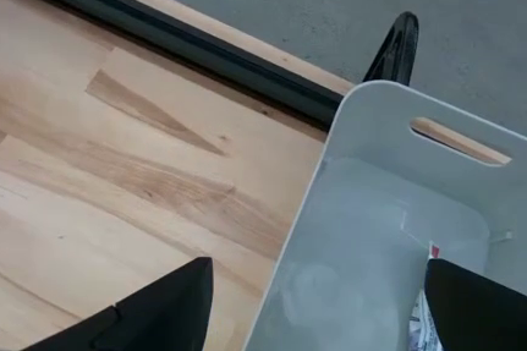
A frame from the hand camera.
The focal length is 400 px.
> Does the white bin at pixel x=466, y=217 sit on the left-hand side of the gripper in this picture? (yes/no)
No
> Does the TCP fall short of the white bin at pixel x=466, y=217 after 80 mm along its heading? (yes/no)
Yes
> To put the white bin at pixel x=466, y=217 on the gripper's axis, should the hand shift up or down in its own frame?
Down
